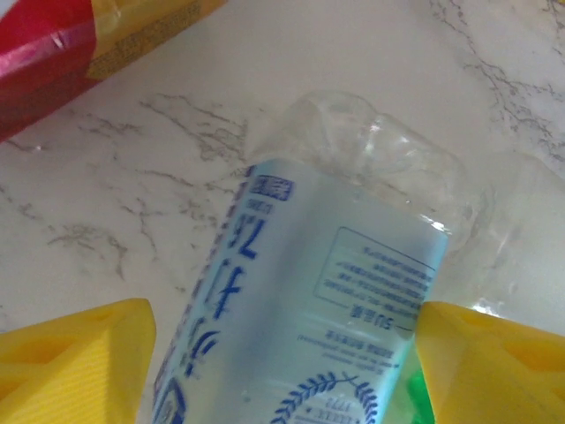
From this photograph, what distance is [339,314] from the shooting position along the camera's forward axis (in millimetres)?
81

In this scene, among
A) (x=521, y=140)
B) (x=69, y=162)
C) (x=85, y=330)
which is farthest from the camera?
(x=521, y=140)

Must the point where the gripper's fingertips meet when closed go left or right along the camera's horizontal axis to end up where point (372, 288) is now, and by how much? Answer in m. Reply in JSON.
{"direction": "right", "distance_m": 0.021}

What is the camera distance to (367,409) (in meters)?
0.09

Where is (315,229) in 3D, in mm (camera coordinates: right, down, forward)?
(8, 4, 78)

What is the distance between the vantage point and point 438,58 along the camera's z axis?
15.1 cm

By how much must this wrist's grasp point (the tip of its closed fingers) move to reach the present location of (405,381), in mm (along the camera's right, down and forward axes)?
(52, 43, 51)

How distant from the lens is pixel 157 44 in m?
0.10

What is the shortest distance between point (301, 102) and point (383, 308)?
0.08m

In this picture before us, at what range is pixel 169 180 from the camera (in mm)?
122

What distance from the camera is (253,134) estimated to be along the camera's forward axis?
0.425 feet

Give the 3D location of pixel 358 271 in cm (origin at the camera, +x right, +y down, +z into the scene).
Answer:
(1.8, 1.4, 8.2)

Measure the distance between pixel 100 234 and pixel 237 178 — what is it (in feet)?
0.17

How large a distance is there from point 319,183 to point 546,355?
5.8cm

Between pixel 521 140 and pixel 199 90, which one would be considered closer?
pixel 199 90

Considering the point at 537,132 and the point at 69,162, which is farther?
the point at 537,132

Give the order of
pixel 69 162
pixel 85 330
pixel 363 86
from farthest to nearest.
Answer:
pixel 363 86 → pixel 69 162 → pixel 85 330

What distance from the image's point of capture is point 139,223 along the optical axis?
119 millimetres

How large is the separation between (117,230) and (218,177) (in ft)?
0.13

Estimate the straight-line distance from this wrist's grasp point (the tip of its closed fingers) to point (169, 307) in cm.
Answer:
4.9

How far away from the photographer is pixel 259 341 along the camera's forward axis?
0.253 feet

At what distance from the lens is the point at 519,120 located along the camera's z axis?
16.5cm

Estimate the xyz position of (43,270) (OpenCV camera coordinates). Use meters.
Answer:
(-0.077, 0.020, 0.111)

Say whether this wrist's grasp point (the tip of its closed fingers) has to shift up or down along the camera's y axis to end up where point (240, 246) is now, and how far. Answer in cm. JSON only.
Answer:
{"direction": "up", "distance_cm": 2.1}

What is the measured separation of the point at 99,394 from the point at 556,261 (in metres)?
0.21

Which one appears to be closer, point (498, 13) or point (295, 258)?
point (295, 258)

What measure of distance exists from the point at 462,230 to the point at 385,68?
0.08 metres
